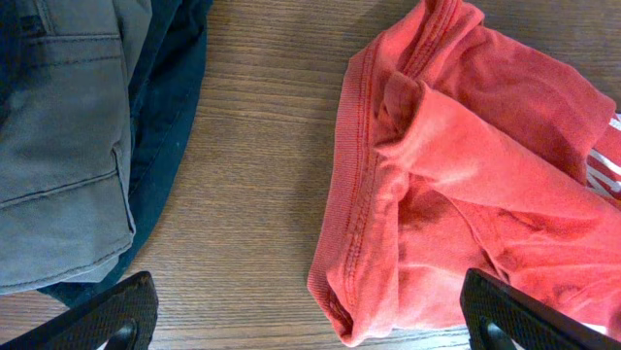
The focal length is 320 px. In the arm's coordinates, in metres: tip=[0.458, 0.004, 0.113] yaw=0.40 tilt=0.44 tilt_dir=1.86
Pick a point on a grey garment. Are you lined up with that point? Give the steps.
Grey garment: pixel (65, 142)
Going straight down, the gripper lands at: (300, 222)
Error right in the image ≈ -0.099 m
Error up in the image ≈ 0.045 m
Image right, in the arm's axes = (cos(yaw), sin(yaw)) = (cos(0.40), sin(0.40)) = (0.921, 0.389)
Image up, in the arm's axes = (-sin(yaw), cos(yaw)) = (-0.389, 0.921)
Move = error right * image right + error up * image up = -0.099 * (0.921, 0.389) + 0.045 * (-0.389, 0.921) = (-0.109, 0.003) m
Target = tip + move = (0.458, 0.004) + (-0.109, 0.003) = (0.349, 0.007) m
Length of the move = sqrt((-0.109)^2 + 0.003^2) = 0.109 m
Lined up (within 0.02 m)? 0.109 >= 0.02, so no
